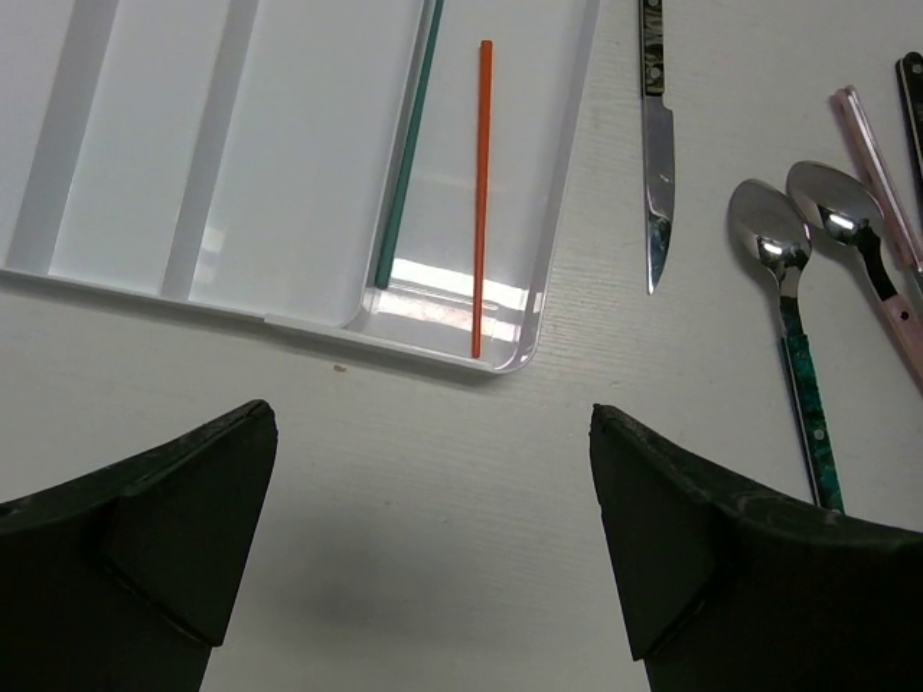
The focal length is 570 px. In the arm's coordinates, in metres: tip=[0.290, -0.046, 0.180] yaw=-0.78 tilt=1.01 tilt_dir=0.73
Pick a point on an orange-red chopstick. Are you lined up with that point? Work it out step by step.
Orange-red chopstick: at (485, 108)
Where the gripper would land if it went straight down: (417, 419)
Error right in the picture ≈ 0.038 m
Error up in the picture ≈ 0.182 m
Picture right, in the arm's axes = (cos(yaw), sin(yaw)) = (cos(-0.78), sin(-0.78)) = (0.711, -0.703)
Picture up, in the arm's axes = (-sin(yaw), cos(yaw)) = (0.703, 0.711)
Move = error right × picture right + error up × picture up = 0.038 × (0.711, -0.703) + 0.182 × (0.703, 0.711) = (0.155, 0.103) m
Target = tip + move = (0.290, -0.046) + (0.155, 0.103) = (0.445, 0.057) m
Distance to move = √(0.155² + 0.103²) = 0.186 m
Lined up (within 0.02 m)? 0.186 ≥ 0.02, so no
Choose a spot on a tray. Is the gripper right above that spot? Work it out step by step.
Tray: at (217, 159)
Where the gripper would land if it went straight down: (417, 419)
Error right in the picture ≈ -0.116 m
Error up in the picture ≈ 0.147 m
Picture right, in the arm's axes = (cos(yaw), sin(yaw)) = (cos(-0.78), sin(-0.78)) = (0.711, -0.703)
Picture up, in the arm's axes = (-sin(yaw), cos(yaw)) = (0.703, 0.711)
Move = error right × picture right + error up × picture up = -0.116 × (0.711, -0.703) + 0.147 × (0.703, 0.711) = (0.021, 0.186) m
Target = tip + move = (0.290, -0.046) + (0.021, 0.186) = (0.311, 0.140) m
Distance to move = √(0.021² + 0.186²) = 0.187 m
Lined up (within 0.02 m)? 0.187 ≥ 0.02, so no
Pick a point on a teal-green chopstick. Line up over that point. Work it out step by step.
Teal-green chopstick: at (395, 215)
Where the gripper would land if it went straight down: (417, 419)
Error right in the picture ≈ -0.014 m
Error up in the picture ≈ 0.116 m
Picture right, in the arm's axes = (cos(yaw), sin(yaw)) = (cos(-0.78), sin(-0.78)) = (0.711, -0.703)
Picture up, in the arm's axes = (-sin(yaw), cos(yaw)) = (0.703, 0.711)
Move = error right × picture right + error up × picture up = -0.014 × (0.711, -0.703) + 0.116 × (0.703, 0.711) = (0.072, 0.092) m
Target = tip + move = (0.290, -0.046) + (0.072, 0.092) = (0.362, 0.046) m
Distance to move = √(0.072² + 0.092²) = 0.117 m
Already lined up (within 0.02 m)? 0.117 ≥ 0.02, so no
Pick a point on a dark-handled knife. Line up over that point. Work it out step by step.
Dark-handled knife: at (658, 118)
Where the gripper would land if it went straight down: (417, 419)
Error right in the picture ≈ 0.143 m
Error up in the picture ≈ 0.180 m
Picture right, in the arm's axes = (cos(yaw), sin(yaw)) = (cos(-0.78), sin(-0.78)) = (0.711, -0.703)
Picture up, in the arm's axes = (-sin(yaw), cos(yaw)) = (0.703, 0.711)
Move = error right × picture right + error up × picture up = 0.143 × (0.711, -0.703) + 0.180 × (0.703, 0.711) = (0.228, 0.027) m
Target = tip + move = (0.290, -0.046) + (0.228, 0.027) = (0.518, -0.019) m
Distance to move = √(0.228² + 0.027²) = 0.230 m
Already lined up (within 0.02 m)? 0.230 ≥ 0.02, so no
